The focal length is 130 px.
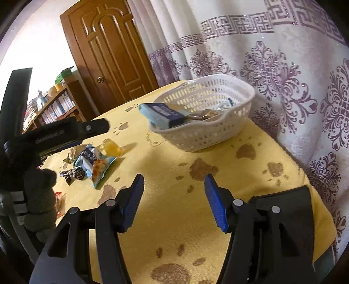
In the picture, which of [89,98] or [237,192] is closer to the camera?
[237,192]

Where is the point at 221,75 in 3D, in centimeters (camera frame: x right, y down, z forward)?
(10.1, -14.0, 24.0)

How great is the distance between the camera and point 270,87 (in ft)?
0.79

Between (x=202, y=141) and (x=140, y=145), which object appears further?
(x=140, y=145)

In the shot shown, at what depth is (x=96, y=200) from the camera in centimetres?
19.9

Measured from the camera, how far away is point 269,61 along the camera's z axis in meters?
0.20

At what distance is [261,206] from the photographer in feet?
0.33

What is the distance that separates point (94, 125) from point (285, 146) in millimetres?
266

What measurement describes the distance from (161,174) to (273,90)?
0.31 meters

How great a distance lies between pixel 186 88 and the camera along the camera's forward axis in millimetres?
277

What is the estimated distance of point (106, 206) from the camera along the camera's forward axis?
6.8 cm

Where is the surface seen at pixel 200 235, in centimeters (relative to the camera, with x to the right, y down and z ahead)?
(3.0, 9.9, 11.7)

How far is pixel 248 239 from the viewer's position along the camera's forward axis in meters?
0.04

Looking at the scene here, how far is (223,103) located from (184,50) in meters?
0.39

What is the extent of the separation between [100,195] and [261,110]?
431 millimetres

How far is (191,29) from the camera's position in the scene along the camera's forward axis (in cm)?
39.6

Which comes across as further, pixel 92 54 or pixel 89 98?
pixel 89 98
